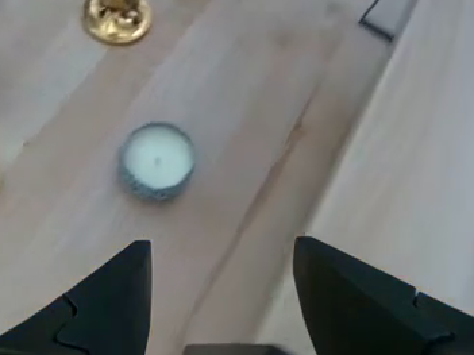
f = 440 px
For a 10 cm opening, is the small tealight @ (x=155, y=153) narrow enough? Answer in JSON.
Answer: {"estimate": true}
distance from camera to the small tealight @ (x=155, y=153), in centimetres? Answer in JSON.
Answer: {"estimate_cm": 35.5}
